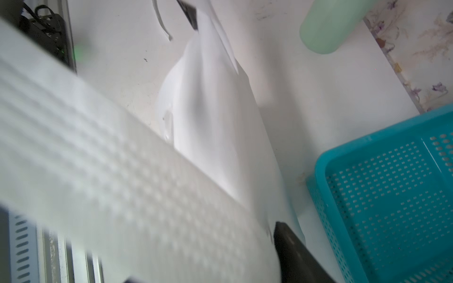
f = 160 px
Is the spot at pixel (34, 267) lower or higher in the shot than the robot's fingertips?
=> lower
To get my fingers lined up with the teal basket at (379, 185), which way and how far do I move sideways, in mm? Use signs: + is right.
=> 302
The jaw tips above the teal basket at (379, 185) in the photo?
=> no
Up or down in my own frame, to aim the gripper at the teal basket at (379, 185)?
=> down
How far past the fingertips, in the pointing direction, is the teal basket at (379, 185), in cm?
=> 18.7
